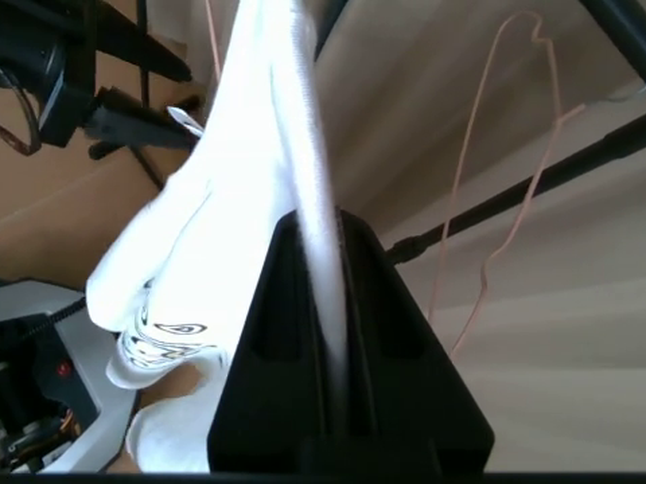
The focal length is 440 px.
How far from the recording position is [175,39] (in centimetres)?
130.3

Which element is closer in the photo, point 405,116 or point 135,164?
point 405,116

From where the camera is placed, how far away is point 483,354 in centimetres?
102.7

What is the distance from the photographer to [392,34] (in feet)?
2.407

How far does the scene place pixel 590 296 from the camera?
0.723 m

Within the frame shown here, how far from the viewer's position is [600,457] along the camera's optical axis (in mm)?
888

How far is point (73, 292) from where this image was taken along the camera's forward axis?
922 mm

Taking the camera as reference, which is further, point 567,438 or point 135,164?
point 135,164

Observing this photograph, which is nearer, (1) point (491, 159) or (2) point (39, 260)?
(1) point (491, 159)

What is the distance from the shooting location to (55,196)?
1172 millimetres

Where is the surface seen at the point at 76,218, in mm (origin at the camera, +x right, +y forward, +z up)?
(-705, 1182, 68)

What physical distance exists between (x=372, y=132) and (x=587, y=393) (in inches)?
25.37

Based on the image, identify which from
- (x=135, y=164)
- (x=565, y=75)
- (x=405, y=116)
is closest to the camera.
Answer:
(x=565, y=75)

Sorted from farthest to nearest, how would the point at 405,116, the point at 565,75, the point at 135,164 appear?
the point at 135,164
the point at 405,116
the point at 565,75

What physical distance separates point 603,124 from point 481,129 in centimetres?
20.5

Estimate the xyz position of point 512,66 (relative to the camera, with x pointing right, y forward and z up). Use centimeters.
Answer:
(26.7, 63.5, 25.0)

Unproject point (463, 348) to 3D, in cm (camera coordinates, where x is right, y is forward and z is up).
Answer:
(33.8, 108.3, -25.9)

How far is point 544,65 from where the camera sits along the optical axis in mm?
604

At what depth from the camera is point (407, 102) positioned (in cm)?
79.7

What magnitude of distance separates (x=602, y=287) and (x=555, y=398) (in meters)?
0.316

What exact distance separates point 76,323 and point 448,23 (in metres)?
0.921

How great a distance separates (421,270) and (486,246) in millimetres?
242

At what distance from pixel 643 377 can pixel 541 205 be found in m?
0.306
